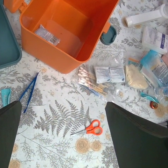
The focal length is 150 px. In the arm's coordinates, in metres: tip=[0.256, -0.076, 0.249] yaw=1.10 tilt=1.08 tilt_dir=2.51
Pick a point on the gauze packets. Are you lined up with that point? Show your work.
Gauze packets: at (108, 74)
Where the gripper would land, going straight down: (37, 110)
Error right in the image ≈ 0.201 m
Error up in the image ≈ 0.106 m
Image right, in the arm's axes = (cos(yaw), sin(yaw)) = (cos(1.10), sin(1.10)) = (0.454, 0.891)
Image up, in the arm's axes = (-sin(yaw), cos(yaw)) = (-0.891, 0.454)
Move = error right × image right + error up × image up = 0.201 × (0.454, 0.891) + 0.106 × (-0.891, 0.454) = (-0.003, 0.227) m
Target = tip + move = (0.256, -0.076) + (-0.003, 0.227) = (0.253, 0.151) m
Length of the move = √((-0.003)² + 0.227²) = 0.227 m
Lined up (within 0.02 m)? 0.227 ≥ 0.02, so no
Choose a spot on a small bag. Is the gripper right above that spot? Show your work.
Small bag: at (47, 35)
Where the gripper would land, going straight down: (37, 110)
Error right in the image ≈ 0.016 m
Error up in the image ≈ 0.200 m
Image right, in the arm's axes = (cos(yaw), sin(yaw)) = (cos(1.10), sin(1.10)) = (0.454, 0.891)
Image up, in the arm's axes = (-sin(yaw), cos(yaw)) = (-0.891, 0.454)
Move = error right × image right + error up × image up = 0.016 × (0.454, 0.891) + 0.200 × (-0.891, 0.454) = (-0.171, 0.105) m
Target = tip + move = (0.256, -0.076) + (-0.171, 0.105) = (0.085, 0.029) m
Length of the move = √((-0.171)² + 0.105²) = 0.201 m
Lined up (within 0.02 m)? 0.201 ≥ 0.02, so no
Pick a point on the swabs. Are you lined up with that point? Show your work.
Swabs: at (88, 82)
Where the gripper would land, going straight down: (37, 110)
Error right in the image ≈ 0.135 m
Error up in the image ≈ 0.078 m
Image right, in the arm's axes = (cos(yaw), sin(yaw)) = (cos(1.10), sin(1.10)) = (0.454, 0.891)
Image up, in the arm's axes = (-sin(yaw), cos(yaw)) = (-0.891, 0.454)
Move = error right × image right + error up × image up = 0.135 × (0.454, 0.891) + 0.078 × (-0.891, 0.454) = (-0.008, 0.156) m
Target = tip + move = (0.256, -0.076) + (-0.008, 0.156) = (0.248, 0.080) m
Length of the move = √((-0.008)² + 0.156²) = 0.156 m
Lined up (within 0.02 m)? 0.156 ≥ 0.02, so no
